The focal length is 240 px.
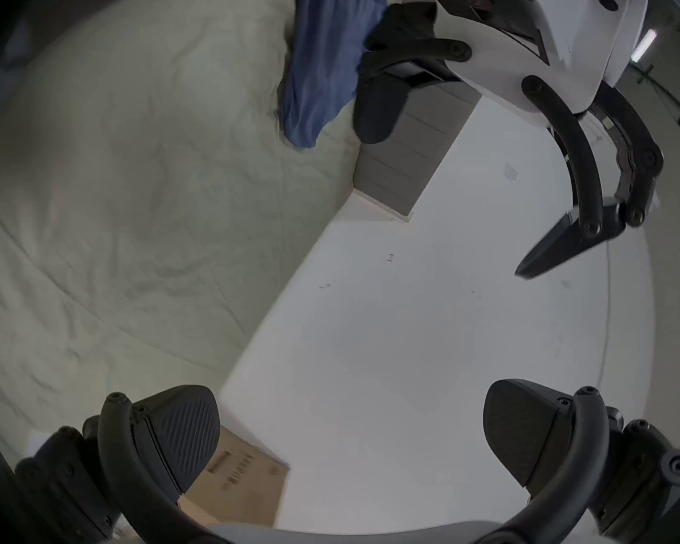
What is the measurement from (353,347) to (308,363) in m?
0.24

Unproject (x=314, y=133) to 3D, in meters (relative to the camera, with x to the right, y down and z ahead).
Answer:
(-0.062, -0.320, 0.493)

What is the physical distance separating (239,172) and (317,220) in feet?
2.36

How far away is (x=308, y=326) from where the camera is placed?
1.16 metres

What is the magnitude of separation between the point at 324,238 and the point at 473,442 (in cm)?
151.3

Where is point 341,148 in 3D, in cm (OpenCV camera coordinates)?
(0.2, -44.4, 78.8)

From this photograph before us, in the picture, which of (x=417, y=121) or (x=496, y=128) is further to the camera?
(x=496, y=128)

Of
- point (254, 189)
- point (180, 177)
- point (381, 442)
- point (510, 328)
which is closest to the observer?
point (180, 177)

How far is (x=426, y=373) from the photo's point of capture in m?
1.16

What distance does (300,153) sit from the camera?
1.858 ft

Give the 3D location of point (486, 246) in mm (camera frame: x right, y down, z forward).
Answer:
(1066, -180, 1525)

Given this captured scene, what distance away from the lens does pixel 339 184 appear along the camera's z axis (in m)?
1.06

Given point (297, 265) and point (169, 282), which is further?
point (297, 265)

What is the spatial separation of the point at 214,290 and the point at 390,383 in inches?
37.36

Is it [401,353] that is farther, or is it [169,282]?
[401,353]

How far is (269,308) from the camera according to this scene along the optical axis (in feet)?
3.80

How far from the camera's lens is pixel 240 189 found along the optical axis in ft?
1.48

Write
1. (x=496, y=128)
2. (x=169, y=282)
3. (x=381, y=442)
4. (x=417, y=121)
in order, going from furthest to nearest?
(x=496, y=128) > (x=381, y=442) > (x=417, y=121) > (x=169, y=282)

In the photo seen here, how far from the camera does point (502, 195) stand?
1771 mm

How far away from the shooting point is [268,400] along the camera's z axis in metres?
1.01

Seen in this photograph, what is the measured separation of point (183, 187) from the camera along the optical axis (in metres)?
0.31

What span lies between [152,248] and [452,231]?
1.63 m

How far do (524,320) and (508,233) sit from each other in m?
0.72
